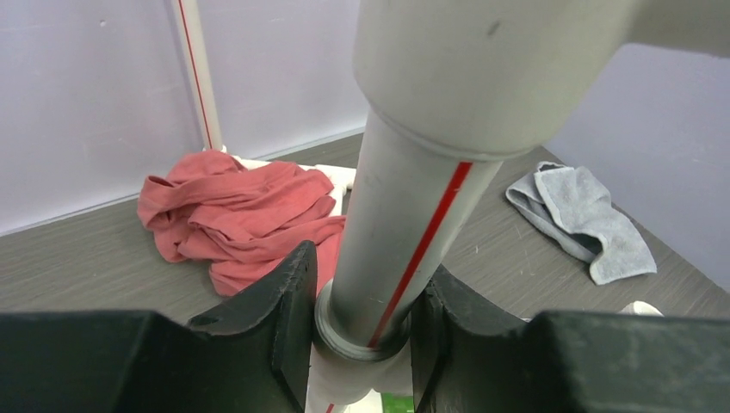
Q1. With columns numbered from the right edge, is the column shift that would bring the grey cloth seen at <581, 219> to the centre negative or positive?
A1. Positive.

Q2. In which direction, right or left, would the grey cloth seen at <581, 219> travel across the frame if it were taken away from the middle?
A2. Right.

